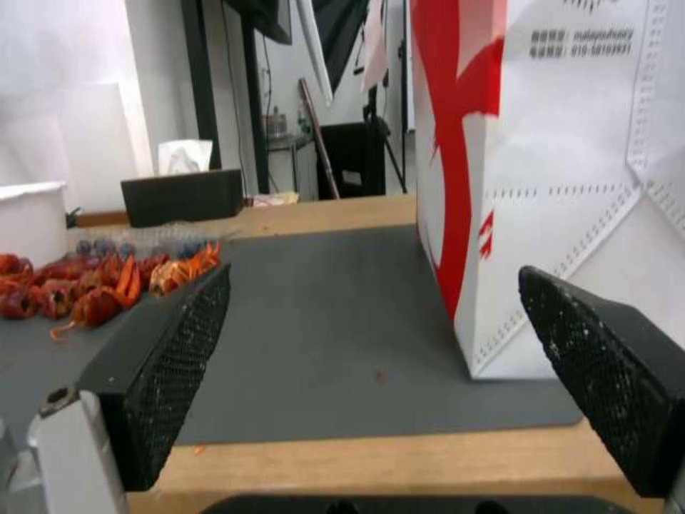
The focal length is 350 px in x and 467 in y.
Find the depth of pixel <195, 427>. 22.7 centimetres.
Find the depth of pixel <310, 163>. 242.6 centimetres.
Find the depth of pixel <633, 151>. 18.4 centimetres.
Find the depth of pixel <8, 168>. 84.4 centimetres.
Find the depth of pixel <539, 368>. 22.2 centimetres.
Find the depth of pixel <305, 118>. 266.9 centimetres.
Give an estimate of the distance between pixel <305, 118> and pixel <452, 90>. 256.7 centimetres.
